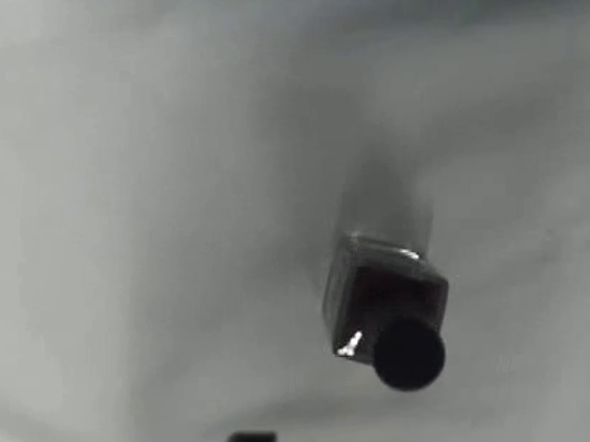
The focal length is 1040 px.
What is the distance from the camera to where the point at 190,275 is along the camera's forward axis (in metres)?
0.313

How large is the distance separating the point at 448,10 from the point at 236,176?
0.078m

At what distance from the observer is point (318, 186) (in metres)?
0.311

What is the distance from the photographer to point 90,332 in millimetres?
314

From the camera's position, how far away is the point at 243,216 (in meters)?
0.311

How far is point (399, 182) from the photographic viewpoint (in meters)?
0.311

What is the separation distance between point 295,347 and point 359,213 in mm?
45

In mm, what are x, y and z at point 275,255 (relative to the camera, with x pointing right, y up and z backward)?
(-5, -11, -313)

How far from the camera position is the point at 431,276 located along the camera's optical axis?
271 millimetres

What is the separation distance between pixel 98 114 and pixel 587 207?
147 mm

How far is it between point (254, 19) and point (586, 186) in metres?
0.110

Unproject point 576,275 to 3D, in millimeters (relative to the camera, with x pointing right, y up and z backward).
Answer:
(87, -17, -315)

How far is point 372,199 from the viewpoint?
0.312m

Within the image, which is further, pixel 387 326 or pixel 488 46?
pixel 488 46

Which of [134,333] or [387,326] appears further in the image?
[134,333]

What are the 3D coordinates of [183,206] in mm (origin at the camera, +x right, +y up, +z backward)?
(-32, 4, -311)

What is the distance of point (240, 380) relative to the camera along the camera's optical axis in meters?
0.317

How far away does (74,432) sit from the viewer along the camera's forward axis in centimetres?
31.7

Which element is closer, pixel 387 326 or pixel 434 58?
pixel 387 326

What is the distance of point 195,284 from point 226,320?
14 millimetres

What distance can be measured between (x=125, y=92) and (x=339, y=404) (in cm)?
11.2
